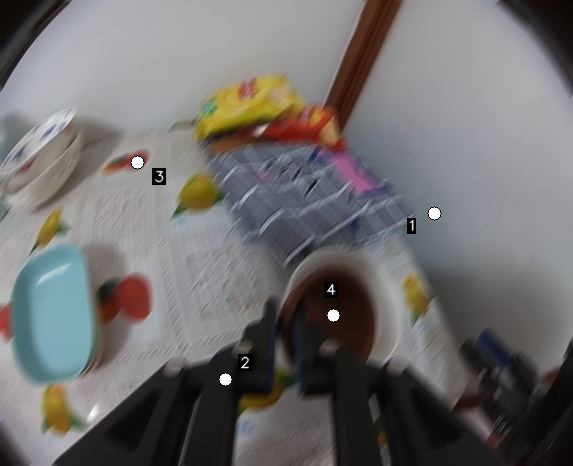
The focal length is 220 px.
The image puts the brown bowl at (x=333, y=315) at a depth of 5.3 inches.
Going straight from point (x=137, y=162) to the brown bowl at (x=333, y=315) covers 14.3 inches.
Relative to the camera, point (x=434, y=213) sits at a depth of 14.9 inches.
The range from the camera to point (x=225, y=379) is 2.3 inches.
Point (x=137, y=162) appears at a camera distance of 11.2 inches.
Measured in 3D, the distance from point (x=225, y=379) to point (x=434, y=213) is 18.8 inches.
